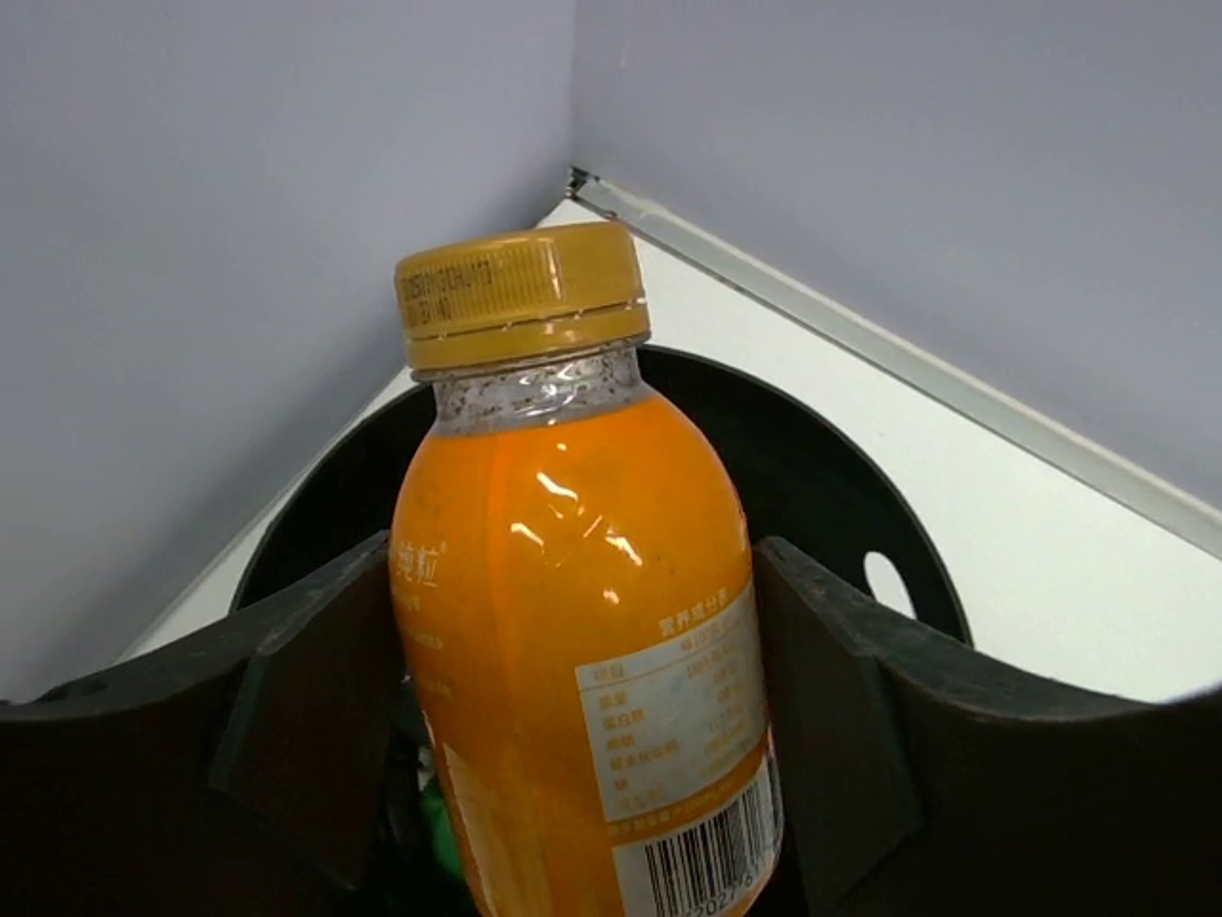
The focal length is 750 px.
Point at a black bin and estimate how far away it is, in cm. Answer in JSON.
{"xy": [841, 478], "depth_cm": 23.0}
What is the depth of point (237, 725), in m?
0.079
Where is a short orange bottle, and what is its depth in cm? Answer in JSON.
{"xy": [554, 631], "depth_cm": 10.4}
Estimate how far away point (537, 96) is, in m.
0.526
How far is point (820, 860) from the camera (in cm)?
10.5
